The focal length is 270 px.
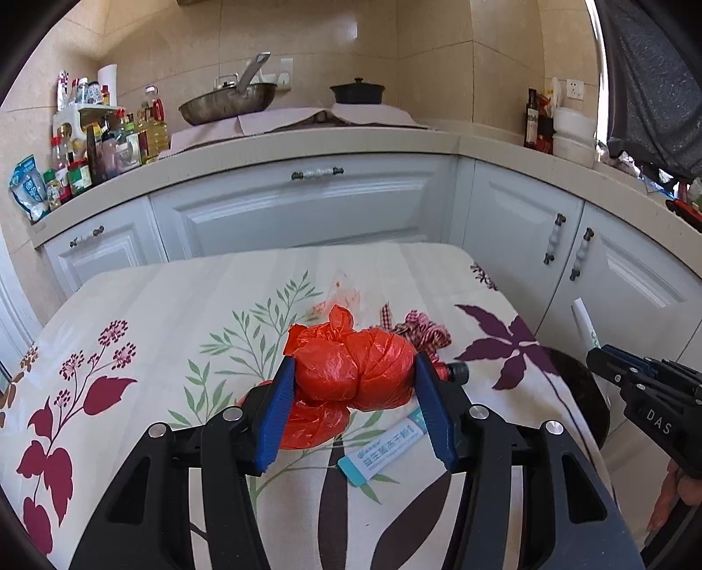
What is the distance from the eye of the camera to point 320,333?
127 mm

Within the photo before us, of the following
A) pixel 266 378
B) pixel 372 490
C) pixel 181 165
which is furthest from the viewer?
pixel 181 165

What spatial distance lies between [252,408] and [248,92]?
78.8 cm

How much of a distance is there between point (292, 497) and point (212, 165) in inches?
22.78

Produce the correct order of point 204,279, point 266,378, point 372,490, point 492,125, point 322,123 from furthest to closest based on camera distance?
point 492,125 > point 322,123 > point 204,279 > point 266,378 > point 372,490

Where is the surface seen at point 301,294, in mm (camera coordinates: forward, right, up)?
(314, -62, -1)

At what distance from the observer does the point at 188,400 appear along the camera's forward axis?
0.614 feet

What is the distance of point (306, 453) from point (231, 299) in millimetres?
216

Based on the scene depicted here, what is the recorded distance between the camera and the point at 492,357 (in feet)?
0.738

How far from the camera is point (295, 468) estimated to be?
15.1 cm

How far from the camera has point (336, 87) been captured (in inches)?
27.53

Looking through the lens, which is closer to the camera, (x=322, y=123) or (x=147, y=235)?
(x=147, y=235)

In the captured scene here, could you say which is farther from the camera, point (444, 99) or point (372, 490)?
point (444, 99)

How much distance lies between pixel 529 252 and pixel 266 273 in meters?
0.580

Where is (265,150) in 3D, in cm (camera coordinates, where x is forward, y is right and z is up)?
(48.8, -18.9, 30.5)

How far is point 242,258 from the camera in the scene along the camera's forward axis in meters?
0.396

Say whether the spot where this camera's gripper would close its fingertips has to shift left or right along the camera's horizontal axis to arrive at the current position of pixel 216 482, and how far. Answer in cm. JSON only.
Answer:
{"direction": "left", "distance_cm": 3.3}

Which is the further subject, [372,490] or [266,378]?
[266,378]

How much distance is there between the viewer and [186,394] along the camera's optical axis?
19.2 centimetres

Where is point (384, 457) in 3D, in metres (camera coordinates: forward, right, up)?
(0.154, 0.020, -0.109)

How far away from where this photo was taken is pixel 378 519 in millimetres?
121

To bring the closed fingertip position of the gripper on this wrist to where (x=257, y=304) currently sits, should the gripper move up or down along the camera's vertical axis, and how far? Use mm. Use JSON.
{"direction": "up", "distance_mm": 23}

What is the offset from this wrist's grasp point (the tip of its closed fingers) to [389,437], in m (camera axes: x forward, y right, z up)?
(0.034, 0.024, -0.063)

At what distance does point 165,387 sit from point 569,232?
70.3cm

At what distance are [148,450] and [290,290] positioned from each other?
0.277 metres

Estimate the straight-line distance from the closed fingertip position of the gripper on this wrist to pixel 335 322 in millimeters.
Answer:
23

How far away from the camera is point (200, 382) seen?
20.4cm
